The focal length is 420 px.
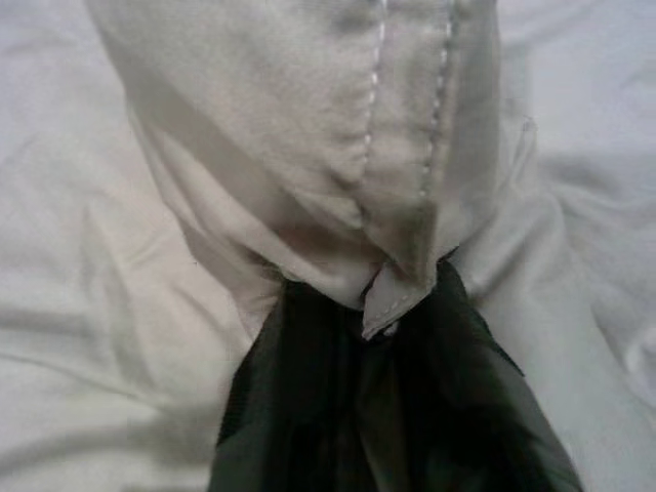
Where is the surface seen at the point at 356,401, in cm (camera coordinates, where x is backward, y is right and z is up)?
(-6.6, 0.4, -2.5)

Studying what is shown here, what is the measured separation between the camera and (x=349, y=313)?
6.5 centimetres

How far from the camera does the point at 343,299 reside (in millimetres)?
66

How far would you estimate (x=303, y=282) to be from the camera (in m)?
0.07

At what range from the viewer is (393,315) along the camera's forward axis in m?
0.06

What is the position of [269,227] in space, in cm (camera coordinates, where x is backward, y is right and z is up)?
(-6.8, -1.0, 0.3)

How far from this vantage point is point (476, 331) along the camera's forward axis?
0.202ft

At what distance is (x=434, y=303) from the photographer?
0.204 feet

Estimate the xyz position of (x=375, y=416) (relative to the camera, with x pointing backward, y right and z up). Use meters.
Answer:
(-0.068, 0.008, -0.028)

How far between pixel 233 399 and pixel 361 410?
0.02 meters

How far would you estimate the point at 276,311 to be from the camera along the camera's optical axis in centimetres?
6.6

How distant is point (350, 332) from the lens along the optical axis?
0.06 meters

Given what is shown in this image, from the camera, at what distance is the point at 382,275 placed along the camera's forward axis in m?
0.07

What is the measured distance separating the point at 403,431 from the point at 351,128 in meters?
0.05
